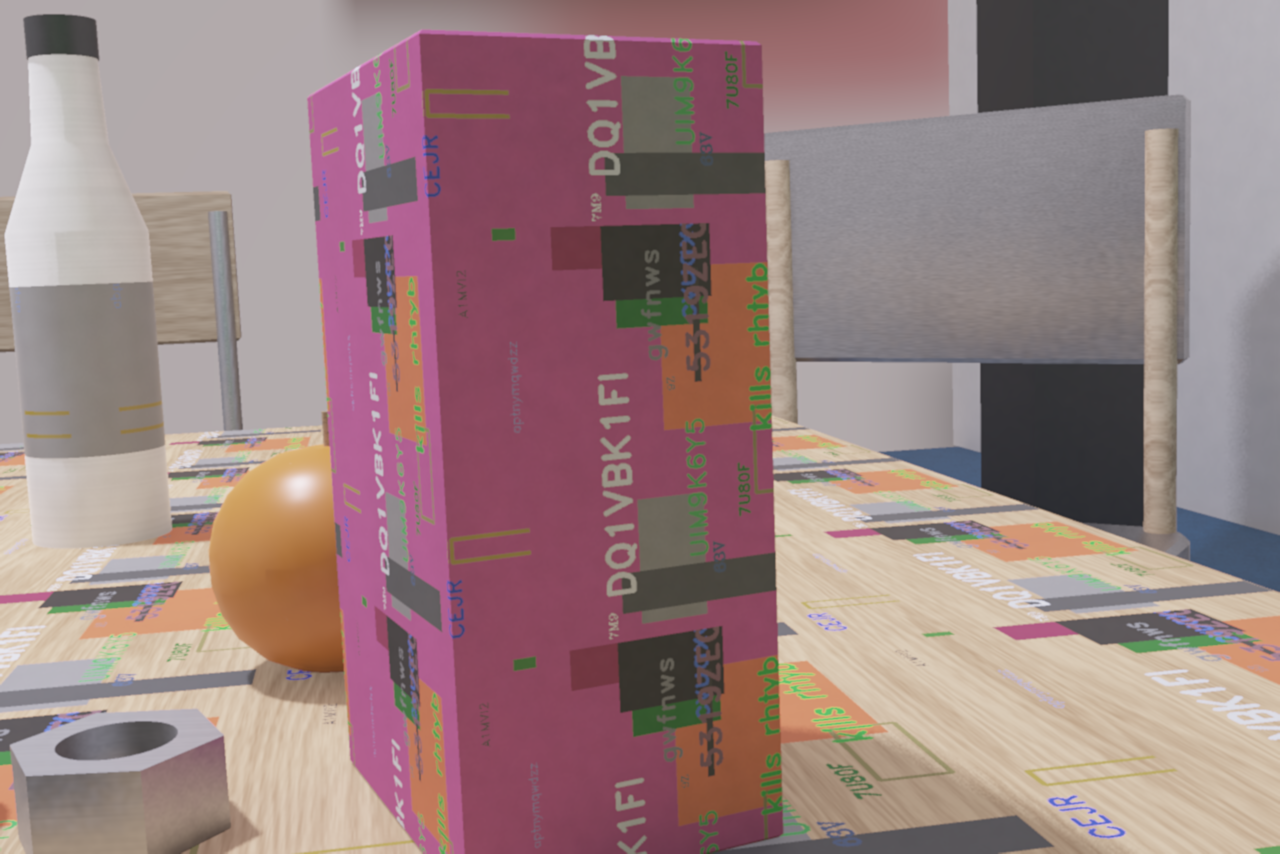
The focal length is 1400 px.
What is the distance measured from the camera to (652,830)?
0.266m

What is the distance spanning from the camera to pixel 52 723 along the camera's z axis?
37.0cm

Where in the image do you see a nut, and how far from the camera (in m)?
(124, 791), 0.273 m

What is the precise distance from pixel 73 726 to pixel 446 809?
9.7 centimetres

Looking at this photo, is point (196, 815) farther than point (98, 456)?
No

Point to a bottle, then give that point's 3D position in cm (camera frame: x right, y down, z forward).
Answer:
[83, 312], at (-24.0, -4.9, 60.4)

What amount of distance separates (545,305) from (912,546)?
33.5cm

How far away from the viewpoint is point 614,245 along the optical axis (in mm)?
252

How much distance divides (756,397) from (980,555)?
288 mm

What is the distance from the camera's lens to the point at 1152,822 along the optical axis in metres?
0.280

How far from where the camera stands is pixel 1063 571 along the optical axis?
0.498 metres

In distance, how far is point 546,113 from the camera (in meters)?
0.244

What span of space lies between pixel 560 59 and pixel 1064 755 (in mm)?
192

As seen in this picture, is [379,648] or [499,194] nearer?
[499,194]

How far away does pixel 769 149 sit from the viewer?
1.443 metres

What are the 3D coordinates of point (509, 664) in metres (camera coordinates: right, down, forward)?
(-0.023, 0.043, 0.250)

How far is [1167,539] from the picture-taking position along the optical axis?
4.066 feet

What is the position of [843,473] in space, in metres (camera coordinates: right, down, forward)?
(0.108, 0.025, 0.741)

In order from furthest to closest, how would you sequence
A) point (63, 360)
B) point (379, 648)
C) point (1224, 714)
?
point (63, 360) > point (1224, 714) > point (379, 648)
